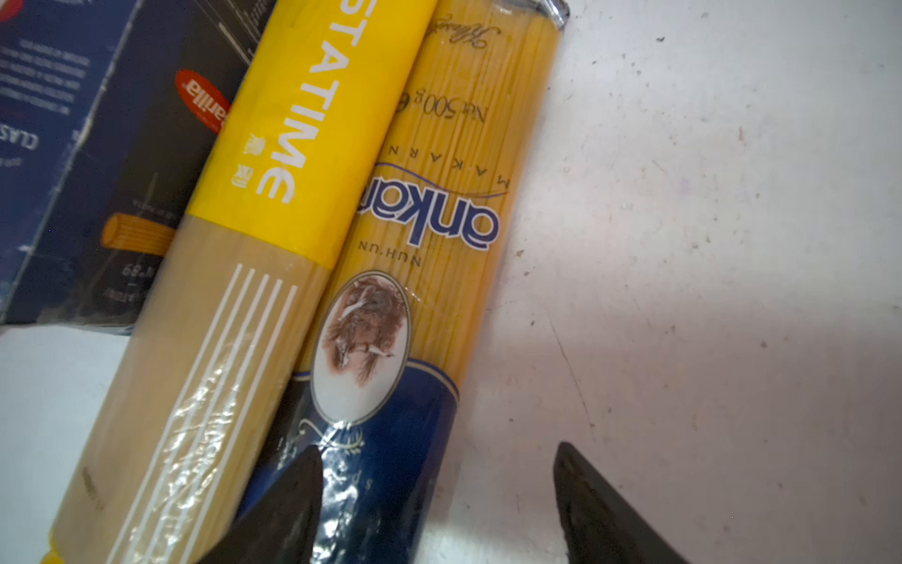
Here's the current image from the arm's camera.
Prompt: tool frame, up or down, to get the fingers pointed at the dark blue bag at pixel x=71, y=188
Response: up

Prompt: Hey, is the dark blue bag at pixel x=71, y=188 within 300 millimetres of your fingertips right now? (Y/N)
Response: Y

